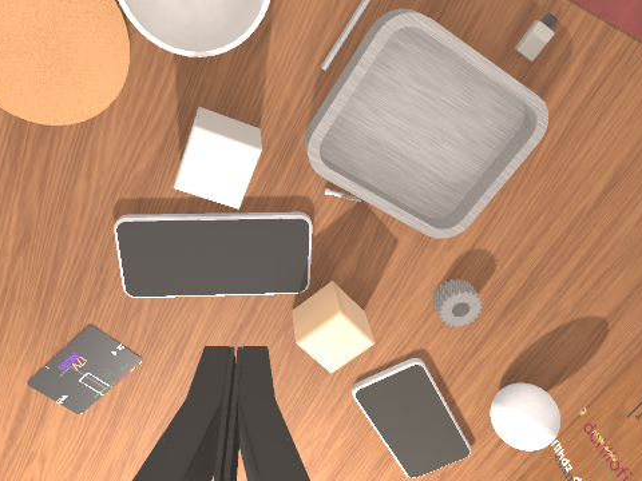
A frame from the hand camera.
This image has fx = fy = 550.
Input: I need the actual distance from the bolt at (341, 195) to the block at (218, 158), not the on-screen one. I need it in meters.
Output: 0.102
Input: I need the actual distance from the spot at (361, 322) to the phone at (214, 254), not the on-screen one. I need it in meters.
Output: 0.123
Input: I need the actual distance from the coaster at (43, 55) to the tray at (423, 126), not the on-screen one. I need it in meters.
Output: 0.245
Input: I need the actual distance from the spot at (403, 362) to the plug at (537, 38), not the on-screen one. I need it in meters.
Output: 0.273
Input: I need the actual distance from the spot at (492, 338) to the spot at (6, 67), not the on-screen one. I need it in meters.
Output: 0.419
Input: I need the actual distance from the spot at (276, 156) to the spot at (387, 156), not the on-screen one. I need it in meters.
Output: 0.077
